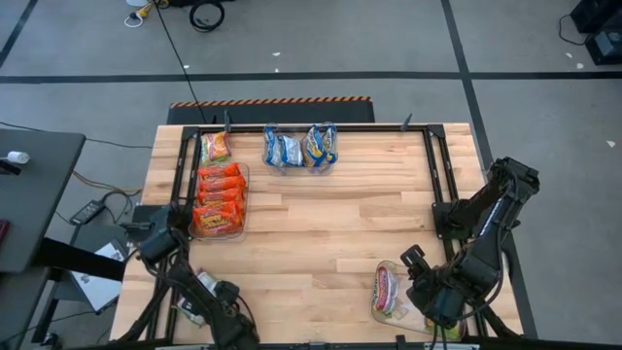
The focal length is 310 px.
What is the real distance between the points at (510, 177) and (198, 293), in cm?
68.8
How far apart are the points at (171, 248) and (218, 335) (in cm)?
21.8
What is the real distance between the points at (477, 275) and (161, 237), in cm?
63.6
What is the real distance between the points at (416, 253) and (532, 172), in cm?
30.4
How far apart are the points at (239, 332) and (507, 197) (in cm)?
63.3
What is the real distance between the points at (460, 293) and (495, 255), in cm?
9.8
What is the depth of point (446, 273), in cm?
59.7
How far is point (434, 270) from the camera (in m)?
0.692
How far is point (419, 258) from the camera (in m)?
0.737
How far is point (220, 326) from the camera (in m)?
0.682
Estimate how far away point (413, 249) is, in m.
0.743
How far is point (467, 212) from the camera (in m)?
0.880
